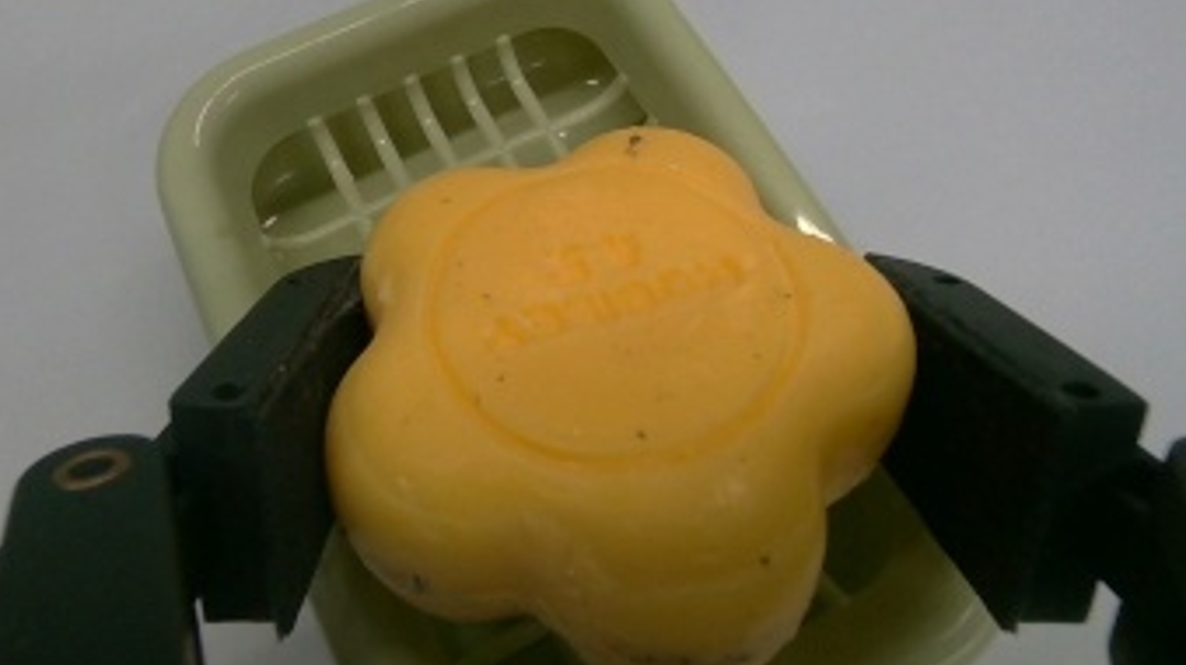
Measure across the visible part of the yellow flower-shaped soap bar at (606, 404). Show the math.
Real span ≈ 5.0 cm
Edges: (530, 614), (702, 144)
Apparent span = √((702 − 530)² + (614 − 144)²) = 500 px
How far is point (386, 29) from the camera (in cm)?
12.2
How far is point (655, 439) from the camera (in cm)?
6.4
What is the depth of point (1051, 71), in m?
0.15
